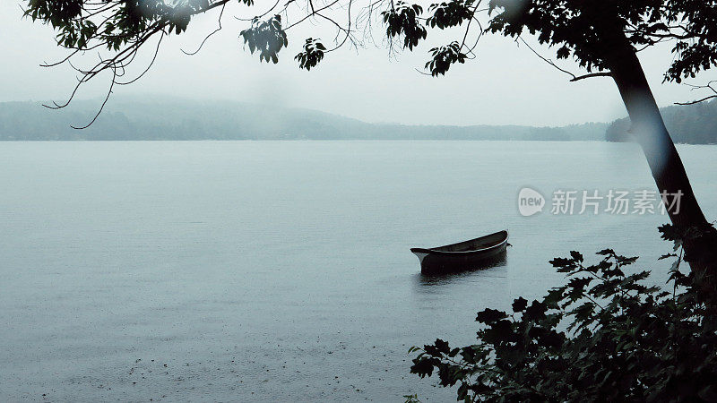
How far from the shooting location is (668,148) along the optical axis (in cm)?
598

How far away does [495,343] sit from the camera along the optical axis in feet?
13.0

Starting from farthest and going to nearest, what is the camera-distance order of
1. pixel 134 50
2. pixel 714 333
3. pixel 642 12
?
pixel 642 12 → pixel 134 50 → pixel 714 333

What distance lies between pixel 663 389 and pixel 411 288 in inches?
1149

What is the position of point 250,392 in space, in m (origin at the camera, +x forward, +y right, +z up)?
(16.81, -2.67, -4.73)

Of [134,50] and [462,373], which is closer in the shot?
[462,373]

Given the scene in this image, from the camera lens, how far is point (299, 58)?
25.3 ft

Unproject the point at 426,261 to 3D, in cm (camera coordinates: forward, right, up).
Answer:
(3331, 332, -292)

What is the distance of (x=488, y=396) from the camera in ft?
12.9

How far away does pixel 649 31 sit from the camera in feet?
23.9

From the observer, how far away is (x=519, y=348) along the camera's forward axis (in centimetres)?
395

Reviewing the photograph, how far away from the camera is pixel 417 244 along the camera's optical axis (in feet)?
153

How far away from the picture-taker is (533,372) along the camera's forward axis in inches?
153

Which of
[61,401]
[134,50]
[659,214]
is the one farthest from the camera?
[659,214]

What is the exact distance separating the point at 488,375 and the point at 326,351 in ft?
56.6

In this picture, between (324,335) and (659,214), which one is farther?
(659,214)

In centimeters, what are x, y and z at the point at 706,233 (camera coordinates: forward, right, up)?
(542, 278, -25)

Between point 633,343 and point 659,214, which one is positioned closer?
point 633,343

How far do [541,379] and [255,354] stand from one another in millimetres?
17864

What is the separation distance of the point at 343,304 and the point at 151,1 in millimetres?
23673

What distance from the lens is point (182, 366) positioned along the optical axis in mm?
19203

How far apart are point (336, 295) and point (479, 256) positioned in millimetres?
8667

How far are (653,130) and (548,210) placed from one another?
64079mm
